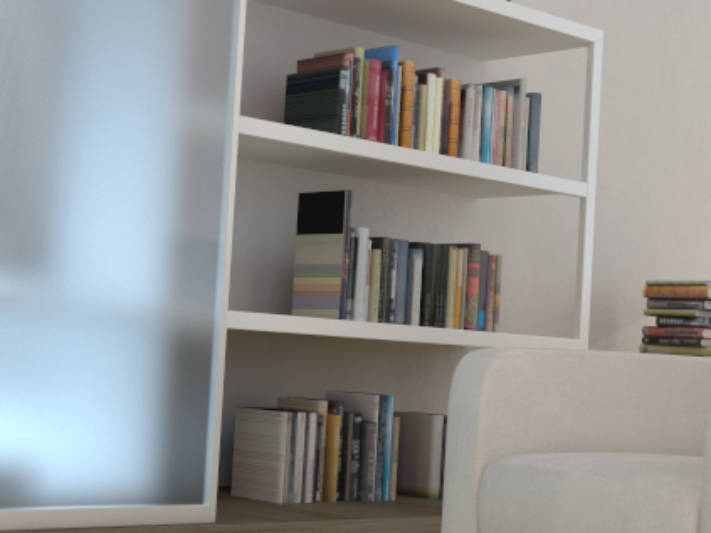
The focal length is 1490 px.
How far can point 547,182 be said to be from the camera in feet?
14.3

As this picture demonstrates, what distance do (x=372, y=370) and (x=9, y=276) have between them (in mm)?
1832

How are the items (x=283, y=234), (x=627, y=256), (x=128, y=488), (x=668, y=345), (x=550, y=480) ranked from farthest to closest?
1. (x=627, y=256)
2. (x=668, y=345)
3. (x=283, y=234)
4. (x=128, y=488)
5. (x=550, y=480)

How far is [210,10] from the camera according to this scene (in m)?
3.19

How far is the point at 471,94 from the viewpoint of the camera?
418cm

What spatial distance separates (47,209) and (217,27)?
1.94ft

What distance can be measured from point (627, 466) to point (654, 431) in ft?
1.67

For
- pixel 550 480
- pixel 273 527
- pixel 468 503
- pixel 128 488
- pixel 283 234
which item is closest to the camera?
pixel 550 480

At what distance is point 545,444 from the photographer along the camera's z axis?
9.38ft

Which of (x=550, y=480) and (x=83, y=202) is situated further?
(x=83, y=202)

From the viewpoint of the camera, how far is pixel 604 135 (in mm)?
5305

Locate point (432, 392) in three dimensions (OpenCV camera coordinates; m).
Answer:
(0.24, 0.39, 4.68)

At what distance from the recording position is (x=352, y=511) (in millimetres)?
3611

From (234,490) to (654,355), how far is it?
4.26ft

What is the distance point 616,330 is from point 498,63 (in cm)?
109

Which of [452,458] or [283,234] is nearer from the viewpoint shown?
[452,458]

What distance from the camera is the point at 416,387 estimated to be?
463cm

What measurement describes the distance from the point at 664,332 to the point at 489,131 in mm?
1186

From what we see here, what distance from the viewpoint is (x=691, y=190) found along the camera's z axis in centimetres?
568

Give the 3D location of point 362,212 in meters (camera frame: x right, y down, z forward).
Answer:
(0.02, -0.16, 4.47)

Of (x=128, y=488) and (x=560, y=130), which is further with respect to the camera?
(x=560, y=130)

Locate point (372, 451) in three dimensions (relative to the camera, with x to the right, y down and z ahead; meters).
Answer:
(0.04, 0.48, 3.90)

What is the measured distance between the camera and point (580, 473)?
8.17ft
